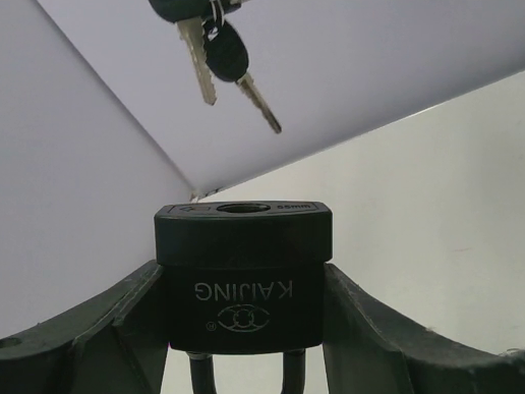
[request] Assuming identical actual sizes, which would cover more pixels: the key near (228, 60) or the black lock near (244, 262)?
[reply] The black lock
[request] Cutting a taut straight cable from the camera to each object, which object, the key near (228, 60) or the black lock, gets the shorter cable?
[reply] The black lock
[request] If someone viewed this photo upside down, would the black lock look higher than the key near (228, 60) to them?
[reply] Yes
